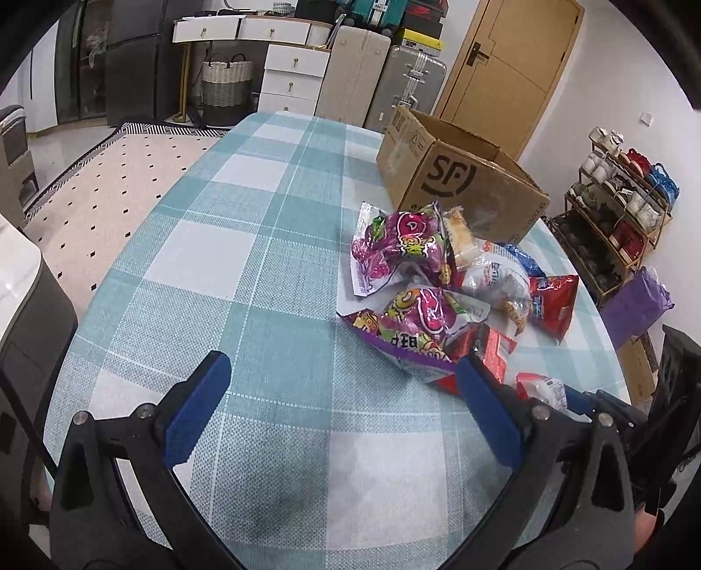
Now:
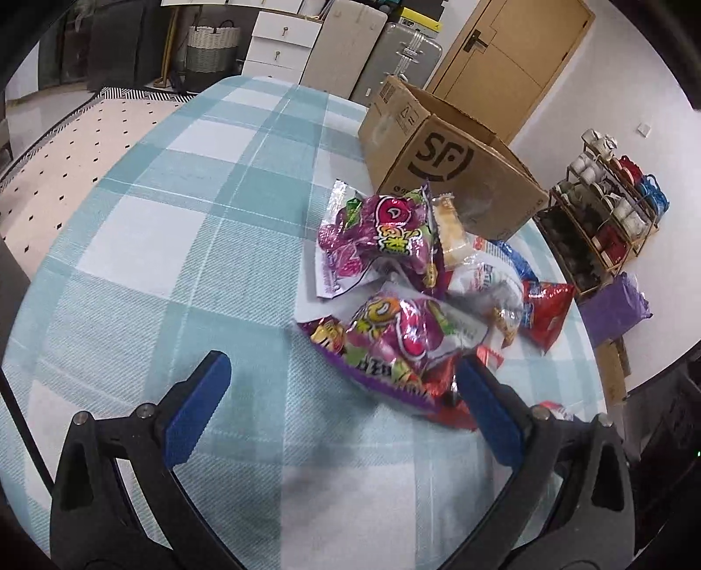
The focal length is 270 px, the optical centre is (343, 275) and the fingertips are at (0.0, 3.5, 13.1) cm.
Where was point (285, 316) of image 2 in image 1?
[329, 311]
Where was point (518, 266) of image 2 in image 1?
[525, 264]
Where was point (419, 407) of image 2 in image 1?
[441, 369]
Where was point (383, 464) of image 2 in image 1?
[414, 432]
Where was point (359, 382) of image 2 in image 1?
[392, 357]
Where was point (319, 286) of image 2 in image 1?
[355, 287]
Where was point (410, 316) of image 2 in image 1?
[428, 300]
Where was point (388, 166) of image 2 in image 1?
[404, 187]
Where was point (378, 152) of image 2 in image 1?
[395, 176]
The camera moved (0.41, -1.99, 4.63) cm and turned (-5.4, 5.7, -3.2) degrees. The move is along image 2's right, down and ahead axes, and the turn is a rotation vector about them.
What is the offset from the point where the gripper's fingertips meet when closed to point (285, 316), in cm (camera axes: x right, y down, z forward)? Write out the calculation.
Same point in image 1: (329, 311)
Lens distortion: small
With the camera's turn undone = (329, 311) rotated by (5.4, -5.7, 3.2) degrees = (301, 284)
Shift in y = 284 − 316 = -32 px
Pixels from centre = 284 − 275 = 9 px
Depth = (focal length × move down − pixels from centre × move ahead) ÷ shift = (270 × (-1.99) − 9 × 4.63) ÷ (-32) = (-537.3 − 41.67) ÷ (-32) = -578.97 ÷ (-32) = 18.1 cm
Right of the camera = (x − centre x) × depth ÷ focal length = (285 − 343) × 18.1 ÷ 270 = -3.9 cm
Down from the camera = (y − centre y) × depth ÷ focal length = (316 − 275) × 18.1 ÷ 270 = 2.7 cm
From the fingertips = (right, down, depth) − fingertips = (-3.9, 2.7, 18.1) − (0.0, 3.5, 13.1) = (-3.9, -0.8, 5.0) cm
Between the fingers? no
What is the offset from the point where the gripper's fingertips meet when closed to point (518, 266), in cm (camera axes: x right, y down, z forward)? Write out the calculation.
Same point in image 1: (525, 264)
Lens distortion: too large to triangulate
Depth by eye ≈ 27.2 cm
Right of the camera ≈ 20.8 cm
Down from the camera ≈ -1.0 cm
From the fingertips = (right, down, depth) − fingertips = (20.8, -1.0, 27.2) − (0.0, 3.5, 13.1) = (20.8, -4.5, 14.1) cm
Between the fingers? no
